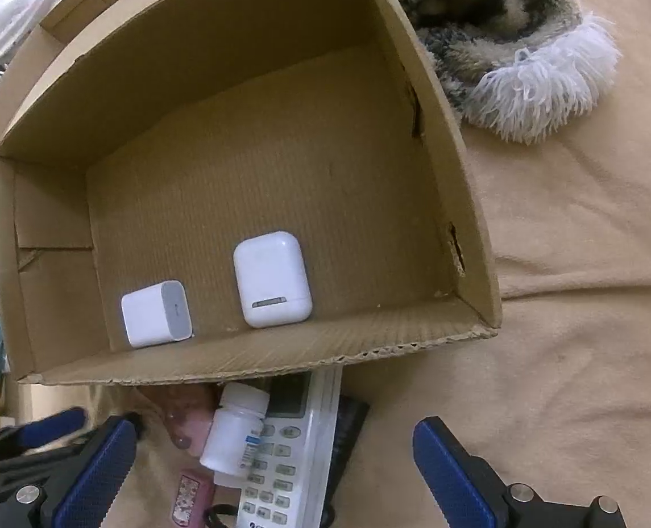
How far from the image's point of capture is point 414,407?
0.556ft

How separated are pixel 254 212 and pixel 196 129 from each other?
0.085 m

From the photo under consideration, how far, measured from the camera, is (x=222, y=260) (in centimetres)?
22.7

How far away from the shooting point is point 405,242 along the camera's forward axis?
7.80 inches

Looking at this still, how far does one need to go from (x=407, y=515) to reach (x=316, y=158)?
0.213 meters

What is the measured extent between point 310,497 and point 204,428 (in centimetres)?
7.5

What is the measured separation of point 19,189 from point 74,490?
0.258 m

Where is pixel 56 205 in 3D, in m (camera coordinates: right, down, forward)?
(-0.222, -0.061, 0.230)

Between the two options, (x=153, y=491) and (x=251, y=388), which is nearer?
(x=251, y=388)

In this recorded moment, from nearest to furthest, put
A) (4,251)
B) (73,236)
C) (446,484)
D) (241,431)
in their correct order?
1. (446,484)
2. (241,431)
3. (4,251)
4. (73,236)

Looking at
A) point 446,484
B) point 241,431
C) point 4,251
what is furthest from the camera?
point 4,251

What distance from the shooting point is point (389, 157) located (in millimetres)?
203

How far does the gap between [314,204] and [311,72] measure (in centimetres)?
9.6

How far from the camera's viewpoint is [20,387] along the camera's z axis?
97.5 cm

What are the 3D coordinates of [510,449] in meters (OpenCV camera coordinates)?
(0.100, 0.089, 0.145)

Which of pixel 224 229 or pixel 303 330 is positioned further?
pixel 224 229

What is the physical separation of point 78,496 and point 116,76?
22.1 centimetres

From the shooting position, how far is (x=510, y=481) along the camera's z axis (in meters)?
0.138

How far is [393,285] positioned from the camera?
0.649 ft

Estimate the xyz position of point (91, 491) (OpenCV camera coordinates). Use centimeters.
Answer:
(-5.8, 5.6, 6.0)

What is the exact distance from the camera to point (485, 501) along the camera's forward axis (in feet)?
0.203

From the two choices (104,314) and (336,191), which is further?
(104,314)

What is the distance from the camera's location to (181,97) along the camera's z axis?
8.71 inches
